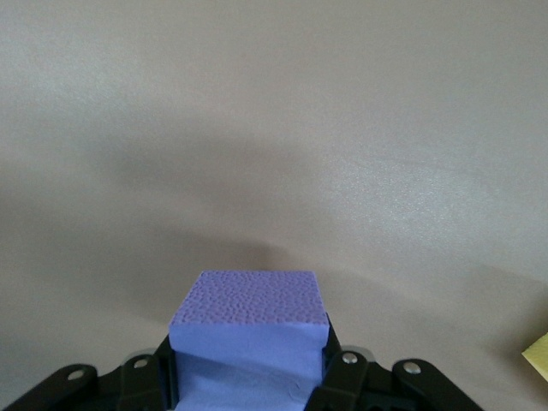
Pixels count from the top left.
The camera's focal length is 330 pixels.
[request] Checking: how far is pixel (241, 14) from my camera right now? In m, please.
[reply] Approximately 0.207 meters.
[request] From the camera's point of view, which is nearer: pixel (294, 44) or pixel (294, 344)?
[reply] Pixel (294, 344).
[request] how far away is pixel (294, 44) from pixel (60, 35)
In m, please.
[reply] Approximately 0.152 meters.
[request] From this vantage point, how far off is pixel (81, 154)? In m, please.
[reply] Approximately 0.221 meters.
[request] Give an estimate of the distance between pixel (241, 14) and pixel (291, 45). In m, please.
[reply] Approximately 0.037 meters.
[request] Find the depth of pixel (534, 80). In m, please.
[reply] Approximately 0.206 meters.
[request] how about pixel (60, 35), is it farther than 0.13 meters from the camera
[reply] Yes.
